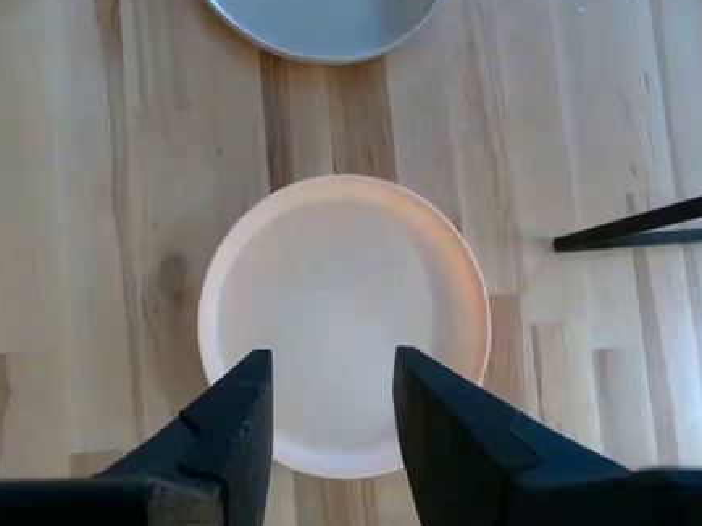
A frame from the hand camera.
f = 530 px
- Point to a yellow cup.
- Not in this picture
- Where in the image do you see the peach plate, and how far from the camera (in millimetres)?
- (344, 320), 342mm
